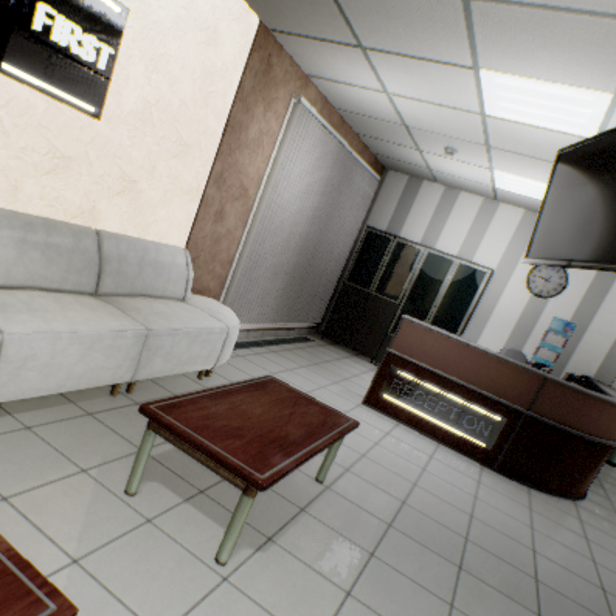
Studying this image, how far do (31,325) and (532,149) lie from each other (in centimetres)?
528

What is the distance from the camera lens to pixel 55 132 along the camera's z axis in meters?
3.35

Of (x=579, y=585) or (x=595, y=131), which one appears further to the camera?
(x=595, y=131)

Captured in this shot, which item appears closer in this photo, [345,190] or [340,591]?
[340,591]

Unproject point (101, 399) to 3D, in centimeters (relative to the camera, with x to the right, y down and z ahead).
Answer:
(-155, 68, 349)

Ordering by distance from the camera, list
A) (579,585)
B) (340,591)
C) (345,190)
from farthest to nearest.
1. (345,190)
2. (579,585)
3. (340,591)

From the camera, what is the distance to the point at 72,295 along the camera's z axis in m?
3.53

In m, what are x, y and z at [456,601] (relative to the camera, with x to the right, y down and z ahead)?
(0.86, 1.73, 2.90)

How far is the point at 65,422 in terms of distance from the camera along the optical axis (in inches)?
117

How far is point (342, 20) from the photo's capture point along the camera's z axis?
4314 millimetres

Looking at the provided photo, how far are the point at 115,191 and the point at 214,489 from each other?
2553mm

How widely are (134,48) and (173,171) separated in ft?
3.52

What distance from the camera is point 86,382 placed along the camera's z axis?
10.5 feet

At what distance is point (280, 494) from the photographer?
324 cm

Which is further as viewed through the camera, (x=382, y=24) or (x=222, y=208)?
(x=222, y=208)

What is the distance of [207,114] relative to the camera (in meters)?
4.70

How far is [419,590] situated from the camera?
9.34ft

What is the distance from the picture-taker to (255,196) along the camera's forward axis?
6.01 m

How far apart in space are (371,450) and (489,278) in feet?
16.4

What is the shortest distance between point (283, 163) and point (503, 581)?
15.4 feet

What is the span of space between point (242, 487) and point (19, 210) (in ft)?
8.20

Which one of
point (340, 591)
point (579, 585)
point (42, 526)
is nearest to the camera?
point (42, 526)

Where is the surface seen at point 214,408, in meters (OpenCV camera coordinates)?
(-0.55, 0.59, 2.80)
